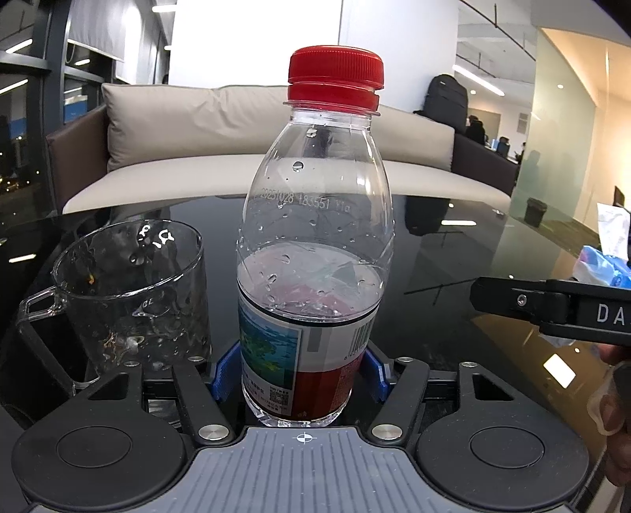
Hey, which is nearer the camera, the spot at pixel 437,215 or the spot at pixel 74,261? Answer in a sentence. Comparing the spot at pixel 437,215 and the spot at pixel 74,261, the smaller distance from the camera belongs to the spot at pixel 74,261.
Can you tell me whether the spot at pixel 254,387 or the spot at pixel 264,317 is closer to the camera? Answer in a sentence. From the camera's viewpoint, the closer of the spot at pixel 254,387 and the spot at pixel 264,317 is the spot at pixel 264,317.
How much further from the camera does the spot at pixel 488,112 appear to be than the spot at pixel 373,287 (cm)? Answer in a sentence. With the spot at pixel 373,287 set to zero depth, the spot at pixel 488,112 sits at 425.5 cm.
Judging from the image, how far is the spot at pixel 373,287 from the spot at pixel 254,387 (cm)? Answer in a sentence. Between the spot at pixel 373,287 and the spot at pixel 254,387, the distance is 7.0 cm.
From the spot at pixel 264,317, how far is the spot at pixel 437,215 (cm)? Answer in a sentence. The estimated distance from the spot at pixel 437,215 to the spot at pixel 264,317 is 51.7 cm.
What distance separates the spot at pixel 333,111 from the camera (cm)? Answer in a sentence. The distance from the camera to the spot at pixel 333,111 is 8.5 cm.
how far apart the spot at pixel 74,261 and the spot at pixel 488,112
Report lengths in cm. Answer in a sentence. From the spot at pixel 74,261 to the spot at pixel 488,112 it is 661.5 cm.
